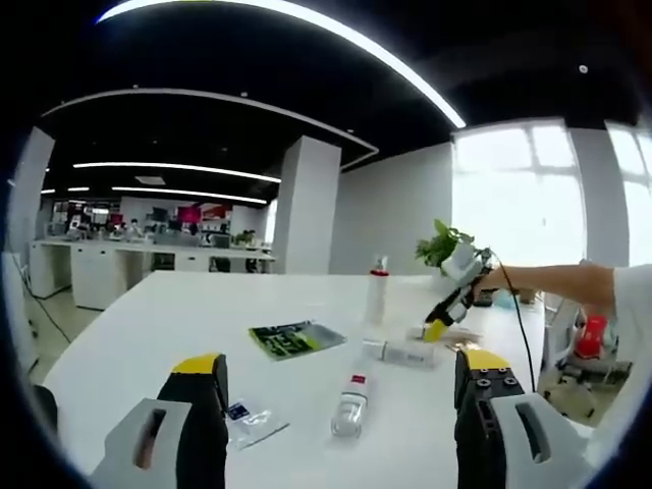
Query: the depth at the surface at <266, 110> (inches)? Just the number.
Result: 89.7
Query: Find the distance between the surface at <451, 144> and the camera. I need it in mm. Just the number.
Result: 2279
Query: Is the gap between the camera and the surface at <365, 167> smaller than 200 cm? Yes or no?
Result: no
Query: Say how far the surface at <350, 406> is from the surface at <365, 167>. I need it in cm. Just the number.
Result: 401.9
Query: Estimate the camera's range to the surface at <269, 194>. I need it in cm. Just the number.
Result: 509.6
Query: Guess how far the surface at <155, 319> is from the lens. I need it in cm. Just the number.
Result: 31.3
